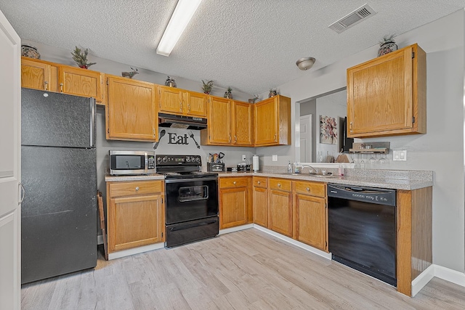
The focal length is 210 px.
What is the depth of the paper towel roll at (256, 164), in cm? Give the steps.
Edge pixels: (255, 154), (255, 172)
True span ~ 33.5 cm
Apparent span = 172 - 154 = 18 px
Depth = focal length * true span / apparent span = 210 * 33.5 / 18 = 390.8 cm
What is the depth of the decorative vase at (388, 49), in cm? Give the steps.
Edge pixels: (377, 54), (398, 46)
True span ~ 24.1 cm
Apparent span = sqrt((398 - 377)**2 + (54 - 46)**2) = 22 px
Depth = focal length * true span / apparent span = 210 * 24.1 / 22 = 230.0 cm
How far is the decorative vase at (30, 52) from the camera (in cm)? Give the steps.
Edge pixels: (21, 51), (40, 55)
True span ~ 21.6 cm
Apparent span = sqrt((40 - 21)**2 + (55 - 51)**2) = 19 px
Depth = focal length * true span / apparent span = 210 * 21.6 / 19 = 238.7 cm
